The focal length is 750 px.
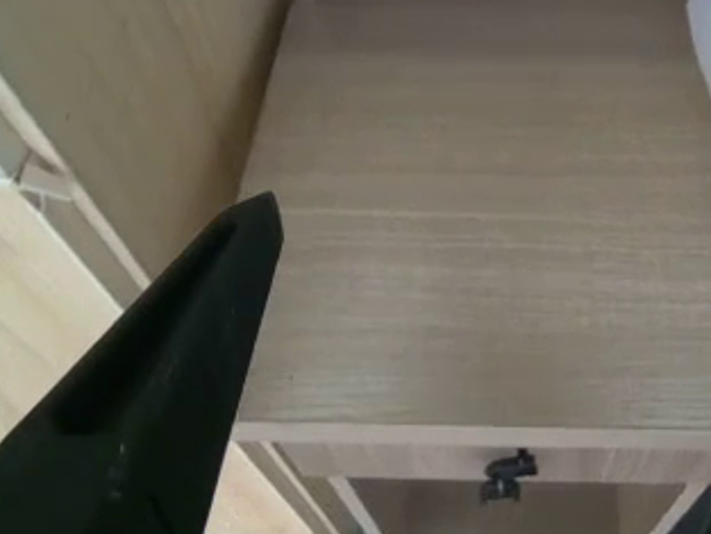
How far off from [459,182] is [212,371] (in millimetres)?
355

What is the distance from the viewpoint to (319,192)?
45.7cm

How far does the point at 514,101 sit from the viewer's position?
0.477 meters

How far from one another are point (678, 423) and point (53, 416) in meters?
0.327

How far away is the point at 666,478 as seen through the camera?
1.525 ft

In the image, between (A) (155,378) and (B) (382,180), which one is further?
(B) (382,180)

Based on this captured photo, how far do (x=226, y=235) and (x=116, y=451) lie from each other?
42mm

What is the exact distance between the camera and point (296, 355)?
402mm

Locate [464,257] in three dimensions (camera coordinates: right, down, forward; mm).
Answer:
(60, -5, 418)

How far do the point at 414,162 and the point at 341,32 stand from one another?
0.130m

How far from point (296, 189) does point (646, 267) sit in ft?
0.682

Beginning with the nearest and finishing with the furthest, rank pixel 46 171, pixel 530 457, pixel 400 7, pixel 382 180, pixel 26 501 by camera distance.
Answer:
pixel 26 501
pixel 46 171
pixel 530 457
pixel 382 180
pixel 400 7

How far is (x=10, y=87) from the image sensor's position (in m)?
0.321

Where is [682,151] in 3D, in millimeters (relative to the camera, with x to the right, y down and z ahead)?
(200, -71, 439)

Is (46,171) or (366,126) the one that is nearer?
(46,171)

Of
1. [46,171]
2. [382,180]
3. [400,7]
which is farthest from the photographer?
[400,7]

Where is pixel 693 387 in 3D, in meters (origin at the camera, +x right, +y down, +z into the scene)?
(0.168, 0.061, 0.358)

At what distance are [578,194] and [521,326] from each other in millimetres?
95

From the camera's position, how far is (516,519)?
2.971 ft

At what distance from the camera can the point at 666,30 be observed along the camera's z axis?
49.7 cm

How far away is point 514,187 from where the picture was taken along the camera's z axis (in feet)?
1.443

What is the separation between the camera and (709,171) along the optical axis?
0.428m
